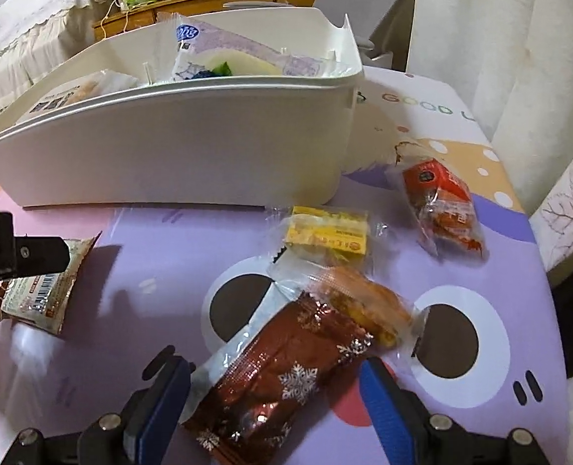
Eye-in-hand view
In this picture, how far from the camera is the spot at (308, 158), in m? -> 0.151 m
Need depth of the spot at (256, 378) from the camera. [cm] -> 10.9 cm
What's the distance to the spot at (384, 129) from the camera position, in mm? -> 255 mm
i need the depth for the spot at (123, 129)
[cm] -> 14.2 cm
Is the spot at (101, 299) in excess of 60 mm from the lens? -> yes
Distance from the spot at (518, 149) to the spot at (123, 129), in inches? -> 11.9 in
